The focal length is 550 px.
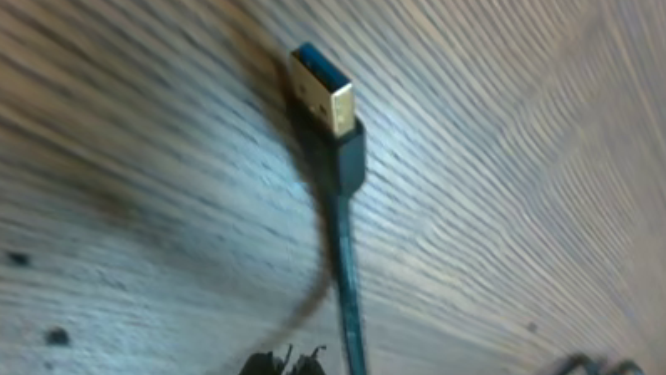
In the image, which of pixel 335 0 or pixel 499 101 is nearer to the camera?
pixel 335 0

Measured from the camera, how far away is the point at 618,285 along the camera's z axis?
0.300 metres

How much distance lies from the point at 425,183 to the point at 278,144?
2.05 inches

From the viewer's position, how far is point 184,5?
0.276 ft

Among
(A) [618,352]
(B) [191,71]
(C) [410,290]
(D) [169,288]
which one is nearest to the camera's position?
(B) [191,71]

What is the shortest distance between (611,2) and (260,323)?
0.129 metres

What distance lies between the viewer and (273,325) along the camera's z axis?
0.140 m

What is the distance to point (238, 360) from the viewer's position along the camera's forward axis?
139 millimetres

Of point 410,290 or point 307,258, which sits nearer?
point 307,258

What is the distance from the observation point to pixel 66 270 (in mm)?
95

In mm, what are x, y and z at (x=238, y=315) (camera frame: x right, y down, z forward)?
(-23, 31, 130)

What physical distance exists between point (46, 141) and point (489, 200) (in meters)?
0.130

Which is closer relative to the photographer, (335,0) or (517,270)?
(335,0)

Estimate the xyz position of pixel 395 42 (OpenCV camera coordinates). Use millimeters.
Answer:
(13, -30, 115)

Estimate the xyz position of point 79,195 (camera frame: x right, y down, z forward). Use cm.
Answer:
(-4.3, 0.1, 9.0)

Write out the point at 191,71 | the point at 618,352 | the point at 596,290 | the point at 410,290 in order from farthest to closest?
the point at 618,352
the point at 596,290
the point at 410,290
the point at 191,71

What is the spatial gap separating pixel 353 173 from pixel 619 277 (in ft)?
0.764

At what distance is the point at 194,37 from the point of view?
88 mm

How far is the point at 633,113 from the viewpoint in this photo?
0.199 metres

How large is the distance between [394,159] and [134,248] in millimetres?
65

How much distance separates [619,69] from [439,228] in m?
0.078

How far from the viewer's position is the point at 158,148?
0.309 feet

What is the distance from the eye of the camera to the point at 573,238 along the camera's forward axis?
228 millimetres
